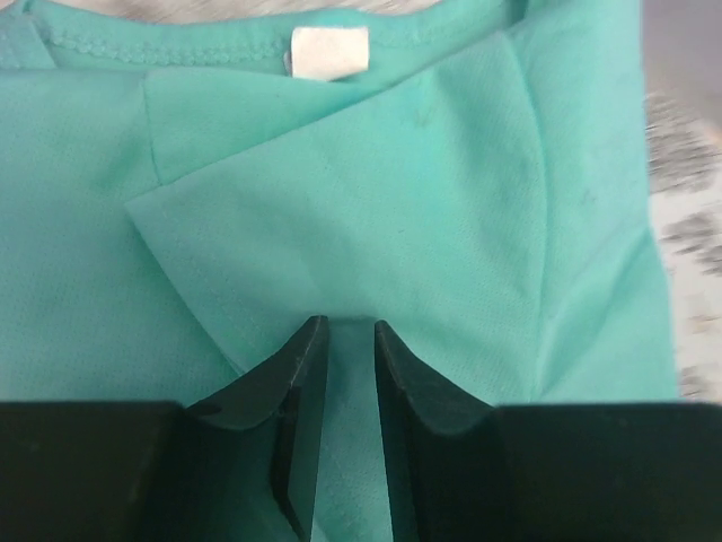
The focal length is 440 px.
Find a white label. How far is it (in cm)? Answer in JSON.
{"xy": [324, 53], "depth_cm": 15.5}
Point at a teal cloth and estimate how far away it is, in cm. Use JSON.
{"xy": [199, 200], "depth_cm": 14.3}
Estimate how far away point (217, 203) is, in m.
0.14
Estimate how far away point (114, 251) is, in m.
0.14
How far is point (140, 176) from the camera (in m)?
0.14
